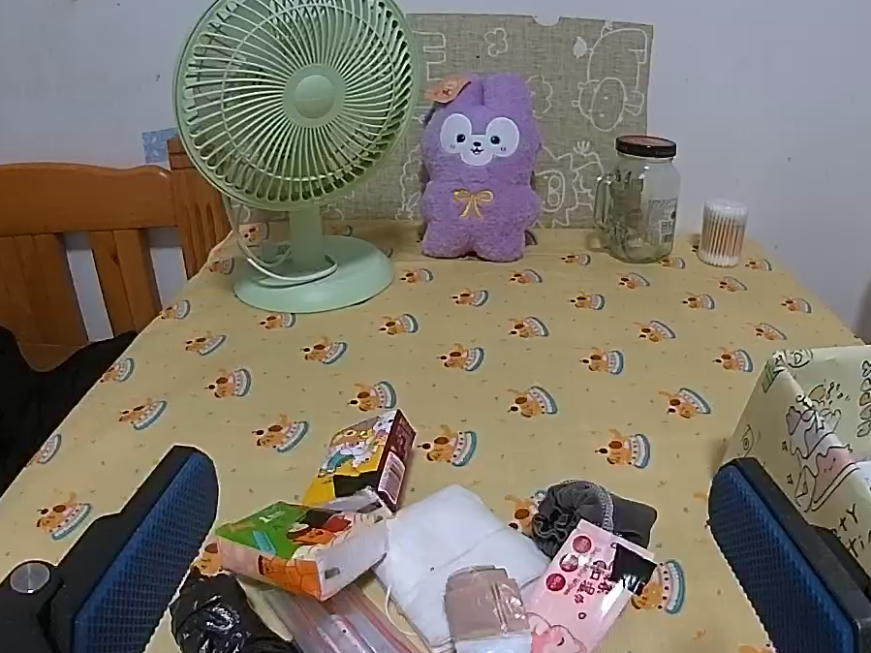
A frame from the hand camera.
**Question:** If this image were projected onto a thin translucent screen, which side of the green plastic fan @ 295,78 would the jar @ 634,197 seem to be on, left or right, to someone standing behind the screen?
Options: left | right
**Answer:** left

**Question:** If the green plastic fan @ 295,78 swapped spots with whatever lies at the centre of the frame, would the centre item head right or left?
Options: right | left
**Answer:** left

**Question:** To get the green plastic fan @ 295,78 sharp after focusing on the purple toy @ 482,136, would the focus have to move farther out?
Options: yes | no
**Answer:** no

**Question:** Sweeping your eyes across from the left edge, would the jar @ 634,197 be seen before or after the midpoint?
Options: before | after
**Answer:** after

